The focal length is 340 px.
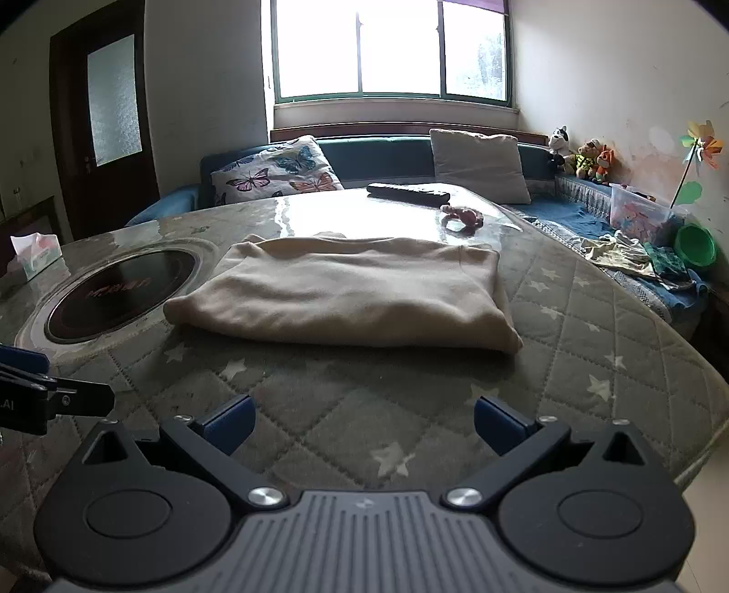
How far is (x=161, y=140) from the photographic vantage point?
1.617 meters

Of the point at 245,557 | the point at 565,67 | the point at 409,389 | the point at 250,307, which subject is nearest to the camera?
the point at 245,557

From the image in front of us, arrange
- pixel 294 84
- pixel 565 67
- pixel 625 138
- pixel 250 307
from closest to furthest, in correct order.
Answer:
pixel 250 307 → pixel 625 138 → pixel 565 67 → pixel 294 84

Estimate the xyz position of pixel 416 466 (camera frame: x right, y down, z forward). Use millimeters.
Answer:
(25, 74, 152)

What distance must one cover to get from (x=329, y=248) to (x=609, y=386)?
0.269 metres

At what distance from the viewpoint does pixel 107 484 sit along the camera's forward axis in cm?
4.8

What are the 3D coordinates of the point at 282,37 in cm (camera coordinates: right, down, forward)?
(-65.2, -218.0, 193.1)

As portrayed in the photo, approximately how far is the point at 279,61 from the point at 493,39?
183.6 cm

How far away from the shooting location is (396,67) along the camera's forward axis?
218.1 centimetres

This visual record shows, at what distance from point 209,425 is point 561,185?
2353 millimetres

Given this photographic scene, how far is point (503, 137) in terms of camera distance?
1.716 m

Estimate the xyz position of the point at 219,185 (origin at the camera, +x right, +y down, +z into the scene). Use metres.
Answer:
(-0.738, -0.660, 1.518)

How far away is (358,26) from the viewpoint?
6.383 feet

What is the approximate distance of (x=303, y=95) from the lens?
2.223 m

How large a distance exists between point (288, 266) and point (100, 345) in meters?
0.198

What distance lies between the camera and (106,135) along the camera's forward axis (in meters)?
1.705

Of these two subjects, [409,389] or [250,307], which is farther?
[250,307]

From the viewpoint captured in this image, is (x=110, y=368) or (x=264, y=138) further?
(x=264, y=138)

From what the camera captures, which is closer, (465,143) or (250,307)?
(250,307)

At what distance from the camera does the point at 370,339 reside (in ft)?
0.732

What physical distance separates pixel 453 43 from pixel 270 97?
1.587 meters

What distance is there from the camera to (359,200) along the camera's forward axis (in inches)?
23.03

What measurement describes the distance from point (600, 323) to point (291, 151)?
5.534 feet
